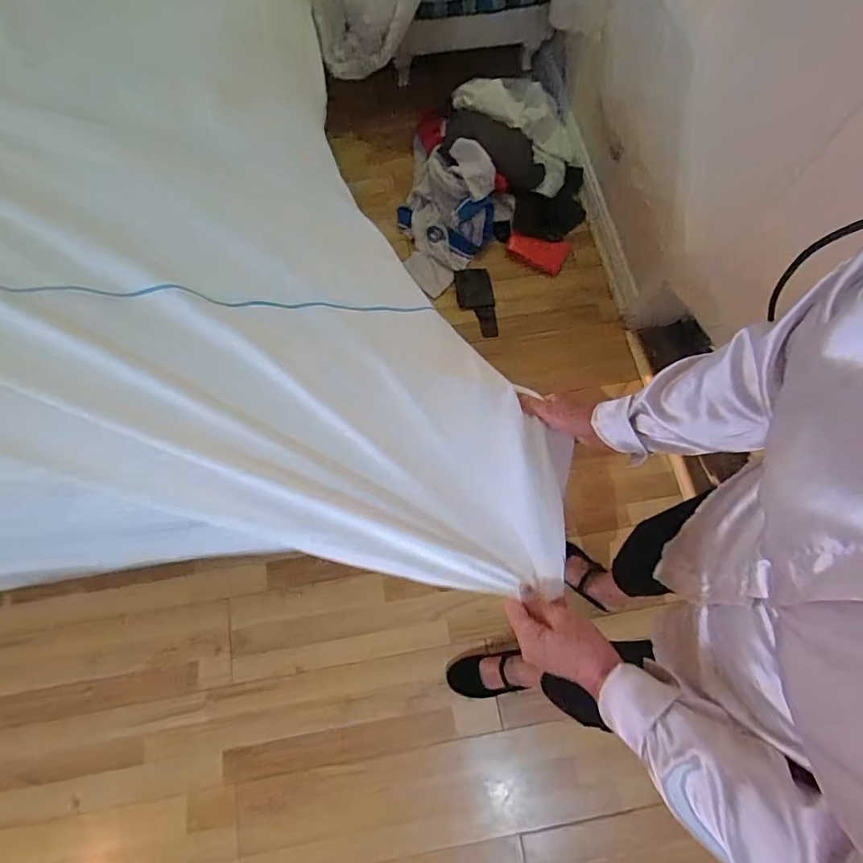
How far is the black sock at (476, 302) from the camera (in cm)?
143.1
